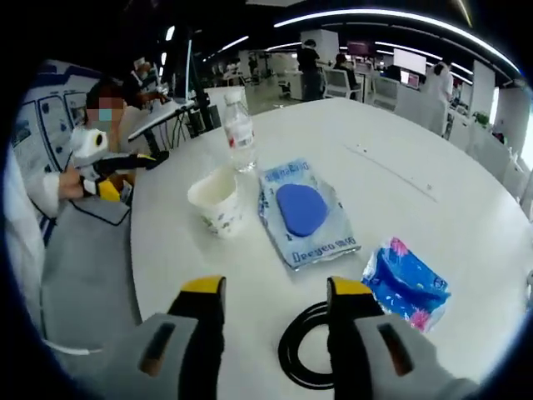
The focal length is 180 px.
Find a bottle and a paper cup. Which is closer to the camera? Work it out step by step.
Bottle: pixel (237, 121), depth ≈ 30.3 cm
Paper cup: pixel (213, 197), depth ≈ 25.7 cm
Depths: 25.7 < 30.3
Closer to the camera: paper cup
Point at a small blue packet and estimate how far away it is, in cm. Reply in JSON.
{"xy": [331, 241], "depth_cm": 22.9}
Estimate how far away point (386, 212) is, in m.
0.26
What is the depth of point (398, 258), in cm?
18.8
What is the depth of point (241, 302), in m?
0.19
